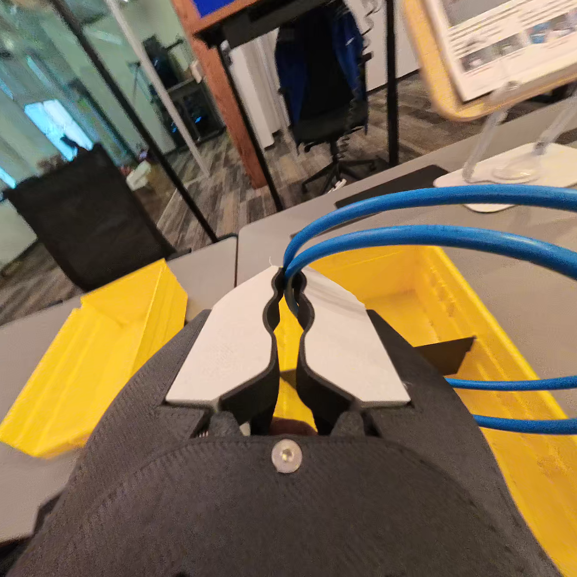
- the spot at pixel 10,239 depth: 4.0 m
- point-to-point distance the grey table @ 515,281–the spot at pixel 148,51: 6.2 m
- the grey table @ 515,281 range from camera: 0.3 m
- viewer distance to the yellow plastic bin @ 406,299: 0.4 m
